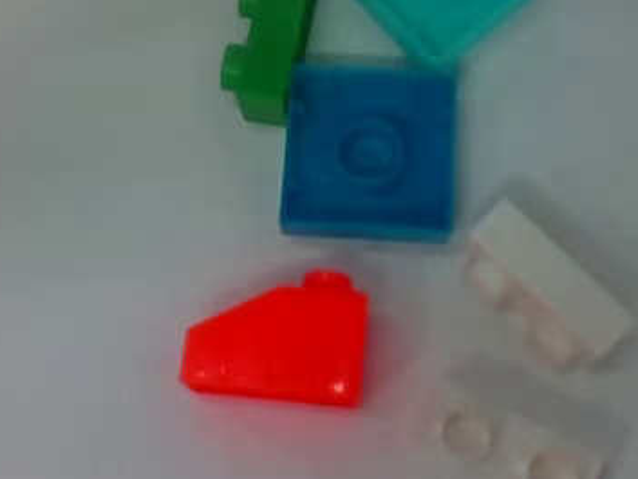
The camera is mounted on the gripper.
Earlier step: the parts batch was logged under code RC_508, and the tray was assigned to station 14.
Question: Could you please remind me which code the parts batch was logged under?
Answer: The parts batch was logged under code RC_508.

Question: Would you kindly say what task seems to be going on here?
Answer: It looks like toy building pieces are laid out to be picked up or sorted, though no action is visible.

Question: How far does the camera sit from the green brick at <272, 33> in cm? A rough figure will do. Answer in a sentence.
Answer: The depth is 21 centimetres.

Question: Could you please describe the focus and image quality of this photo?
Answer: Soft and slightly blurry

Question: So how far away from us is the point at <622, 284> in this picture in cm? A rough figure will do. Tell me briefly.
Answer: Approximately 21 centimetres.

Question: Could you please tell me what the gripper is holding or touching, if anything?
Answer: Nothing; no gripper is visible

